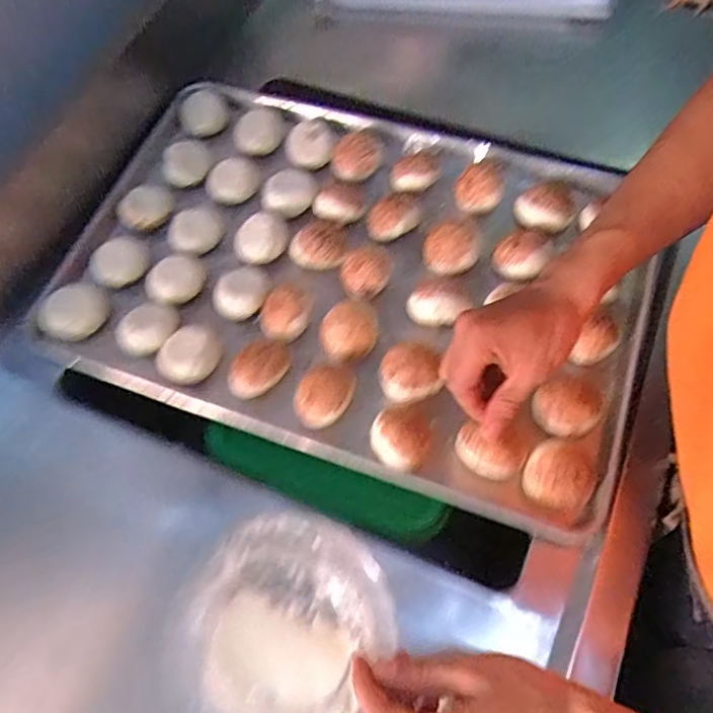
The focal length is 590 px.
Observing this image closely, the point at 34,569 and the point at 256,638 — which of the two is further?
the point at 34,569

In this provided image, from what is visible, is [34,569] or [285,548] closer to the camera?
[285,548]

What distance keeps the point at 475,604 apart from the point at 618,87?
0.790 m

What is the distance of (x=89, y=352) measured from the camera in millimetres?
604

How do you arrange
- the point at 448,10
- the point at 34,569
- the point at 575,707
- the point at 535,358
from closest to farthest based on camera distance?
the point at 575,707 < the point at 535,358 < the point at 34,569 < the point at 448,10

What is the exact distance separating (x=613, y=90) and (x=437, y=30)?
0.283 m

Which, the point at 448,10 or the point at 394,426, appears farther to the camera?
the point at 448,10

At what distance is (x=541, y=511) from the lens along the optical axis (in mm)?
517

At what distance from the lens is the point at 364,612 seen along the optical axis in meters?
0.494

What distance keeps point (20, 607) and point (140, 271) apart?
1.241 feet

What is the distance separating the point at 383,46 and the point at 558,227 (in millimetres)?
412

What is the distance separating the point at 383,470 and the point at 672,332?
26.6 cm

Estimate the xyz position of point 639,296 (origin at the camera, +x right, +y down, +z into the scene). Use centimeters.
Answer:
(28.9, -6.1, 60.0)

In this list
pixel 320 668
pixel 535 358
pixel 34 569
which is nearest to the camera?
pixel 535 358

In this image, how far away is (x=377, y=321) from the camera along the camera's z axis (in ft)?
1.924

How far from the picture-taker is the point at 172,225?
0.681 meters

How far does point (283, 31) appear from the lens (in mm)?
1050

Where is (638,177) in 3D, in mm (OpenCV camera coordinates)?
(218, -138, 454)

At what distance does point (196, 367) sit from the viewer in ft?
1.920

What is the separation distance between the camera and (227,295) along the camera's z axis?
624 mm

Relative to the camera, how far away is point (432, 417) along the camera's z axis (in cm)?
57.9

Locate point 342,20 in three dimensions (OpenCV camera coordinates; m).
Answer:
(-0.019, -0.478, 0.838)

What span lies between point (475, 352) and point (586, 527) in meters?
0.216
